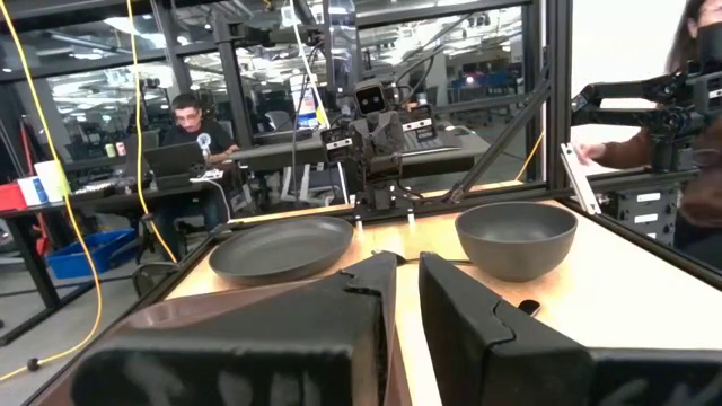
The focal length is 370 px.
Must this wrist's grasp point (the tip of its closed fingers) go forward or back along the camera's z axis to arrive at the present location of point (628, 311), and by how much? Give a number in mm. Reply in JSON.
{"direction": "forward", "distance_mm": 285}

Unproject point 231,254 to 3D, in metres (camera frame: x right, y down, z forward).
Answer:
(-0.246, 0.088, 0.678)

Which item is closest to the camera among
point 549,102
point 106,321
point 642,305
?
point 642,305

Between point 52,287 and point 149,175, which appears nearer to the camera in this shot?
point 149,175

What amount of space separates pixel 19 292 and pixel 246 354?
4226mm

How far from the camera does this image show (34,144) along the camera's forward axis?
3.542 meters

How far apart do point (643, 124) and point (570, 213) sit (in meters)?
0.424

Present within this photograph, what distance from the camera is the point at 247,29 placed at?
1135 millimetres

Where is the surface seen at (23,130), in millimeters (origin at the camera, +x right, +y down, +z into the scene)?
(-3265, -737, 3461)

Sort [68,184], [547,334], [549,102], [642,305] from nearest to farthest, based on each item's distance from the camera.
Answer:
[547,334], [642,305], [549,102], [68,184]

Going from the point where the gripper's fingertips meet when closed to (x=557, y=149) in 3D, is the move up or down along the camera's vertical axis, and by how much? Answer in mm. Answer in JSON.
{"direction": "up", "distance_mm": 133}

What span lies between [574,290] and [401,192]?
40.8cm

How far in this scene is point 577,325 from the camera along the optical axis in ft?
1.268

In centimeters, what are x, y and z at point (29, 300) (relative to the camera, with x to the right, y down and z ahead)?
(-269.6, 75.3, 291.5)

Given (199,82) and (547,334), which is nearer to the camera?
(547,334)

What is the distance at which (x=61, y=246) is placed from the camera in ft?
11.097

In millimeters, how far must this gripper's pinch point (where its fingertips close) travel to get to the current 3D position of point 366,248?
553

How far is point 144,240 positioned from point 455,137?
10.222 ft

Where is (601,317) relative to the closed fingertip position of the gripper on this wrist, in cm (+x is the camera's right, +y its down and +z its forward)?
(24.7, 10.1, 28.3)

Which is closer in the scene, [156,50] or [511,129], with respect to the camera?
[511,129]

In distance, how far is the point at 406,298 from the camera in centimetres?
48.5

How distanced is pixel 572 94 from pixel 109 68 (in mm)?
4215

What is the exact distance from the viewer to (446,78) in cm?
349.3

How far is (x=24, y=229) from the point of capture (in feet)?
8.444

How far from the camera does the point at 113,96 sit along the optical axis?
3.619 meters

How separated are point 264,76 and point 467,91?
190.3cm

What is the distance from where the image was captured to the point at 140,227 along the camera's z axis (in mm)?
3432
